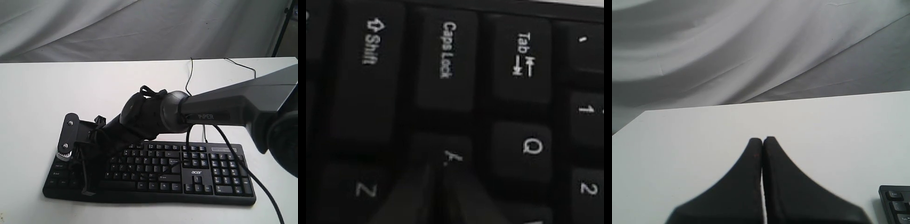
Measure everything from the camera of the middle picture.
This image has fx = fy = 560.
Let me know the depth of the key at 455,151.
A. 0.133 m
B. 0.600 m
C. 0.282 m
A. 0.133 m
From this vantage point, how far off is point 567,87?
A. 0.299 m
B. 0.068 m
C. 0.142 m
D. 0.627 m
C. 0.142 m
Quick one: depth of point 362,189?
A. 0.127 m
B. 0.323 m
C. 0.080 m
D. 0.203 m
A. 0.127 m
